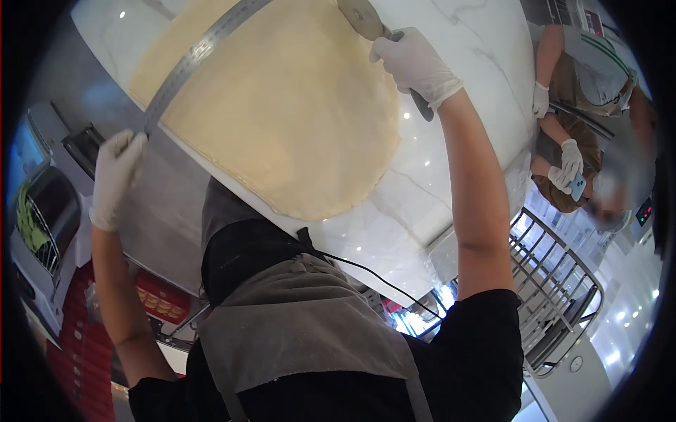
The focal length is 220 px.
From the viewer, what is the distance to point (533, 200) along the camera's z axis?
161.4 centimetres

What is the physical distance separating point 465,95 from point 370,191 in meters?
0.270

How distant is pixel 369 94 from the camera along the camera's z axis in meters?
0.312

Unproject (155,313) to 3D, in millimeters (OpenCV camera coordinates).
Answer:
(-1675, 976, 1243)

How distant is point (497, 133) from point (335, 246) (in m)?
0.567

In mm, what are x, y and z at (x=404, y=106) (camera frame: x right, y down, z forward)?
(119, -181, 349)

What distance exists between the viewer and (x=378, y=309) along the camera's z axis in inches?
87.68

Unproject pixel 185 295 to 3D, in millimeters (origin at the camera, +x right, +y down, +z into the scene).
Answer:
(-1359, 793, 1438)

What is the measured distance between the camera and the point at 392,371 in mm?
154

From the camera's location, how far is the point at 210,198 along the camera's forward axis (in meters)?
0.506

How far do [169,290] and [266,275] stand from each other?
1.712 m

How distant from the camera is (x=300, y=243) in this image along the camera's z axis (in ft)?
1.377

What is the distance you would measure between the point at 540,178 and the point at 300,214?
1.013m

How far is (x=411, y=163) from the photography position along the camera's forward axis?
1.411 feet

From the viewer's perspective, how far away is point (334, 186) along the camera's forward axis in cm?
38.8

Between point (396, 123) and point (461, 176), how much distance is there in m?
0.170

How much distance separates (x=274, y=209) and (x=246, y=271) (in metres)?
0.124

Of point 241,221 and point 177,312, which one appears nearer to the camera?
point 241,221

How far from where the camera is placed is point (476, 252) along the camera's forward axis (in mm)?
244
